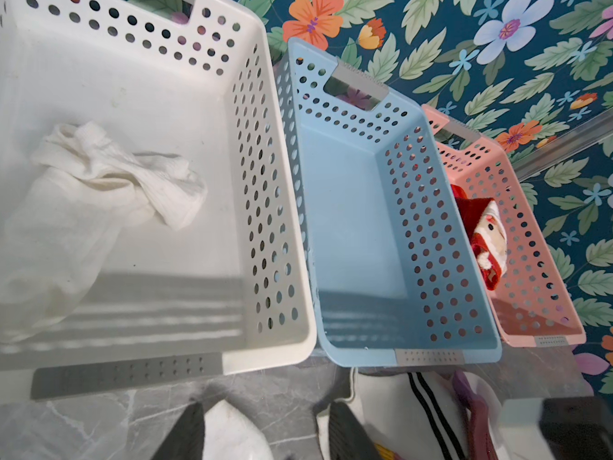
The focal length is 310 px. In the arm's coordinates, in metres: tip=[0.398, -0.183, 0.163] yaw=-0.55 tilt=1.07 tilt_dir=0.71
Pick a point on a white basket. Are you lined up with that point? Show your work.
White basket: at (200, 293)
Where the gripper would land, going straight down: (167, 425)
Offset right in the image ≈ 0.010 m
Offset up in the image ≈ 0.088 m
Image right, in the arm's axes = (cos(yaw), sin(yaw)) = (cos(-0.55), sin(-0.55)) = (0.853, -0.523)
Image up, in the arm's axes = (-sin(yaw), cos(yaw)) = (0.523, 0.853)
Move = offset right × image right + offset up × image up = 0.010 × (0.853, -0.523) + 0.088 × (0.523, 0.853) = (0.055, 0.070) m
New position = tip + move = (0.398, -0.183) + (0.055, 0.070) = (0.453, -0.113) m
Length of the move = √(0.055² + 0.070²) = 0.089 m
Lined up (within 0.02 m)? 0.089 ≥ 0.02, so no
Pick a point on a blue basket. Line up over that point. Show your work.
Blue basket: at (397, 285)
Where the gripper would land, going straight down: (167, 425)
Offset right in the image ≈ 0.248 m
Offset up in the image ≈ 0.140 m
Image right, in the arm's axes = (cos(yaw), sin(yaw)) = (cos(-0.55), sin(-0.55)) = (0.853, -0.523)
Image up, in the arm's axes = (-sin(yaw), cos(yaw)) = (0.523, 0.853)
Move = offset right × image right + offset up × image up = 0.248 × (0.853, -0.523) + 0.140 × (0.523, 0.853) = (0.285, -0.010) m
New position = tip + move = (0.398, -0.183) + (0.285, -0.010) = (0.683, -0.193) m
Length of the move = √(0.285² + (-0.010)²) = 0.285 m
Lined up to begin with (within 0.02 m)? 0.285 ≥ 0.02, so no
